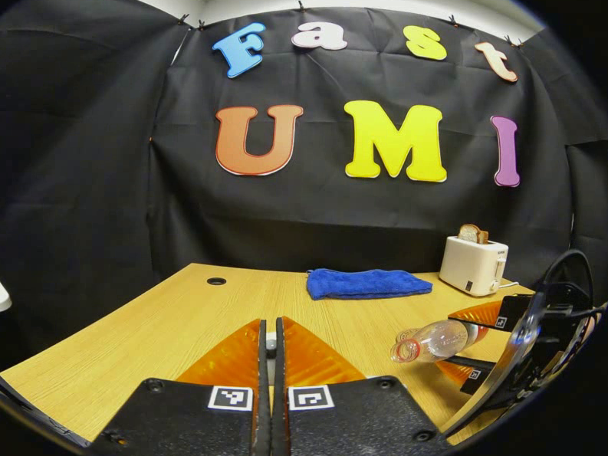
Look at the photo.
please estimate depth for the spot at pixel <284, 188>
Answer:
The spot at pixel <284, 188> sits about 774 millimetres away.
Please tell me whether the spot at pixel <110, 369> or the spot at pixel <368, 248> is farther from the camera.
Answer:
The spot at pixel <368, 248> is further away.
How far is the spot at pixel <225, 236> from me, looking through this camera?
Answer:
Approximately 798 millimetres.
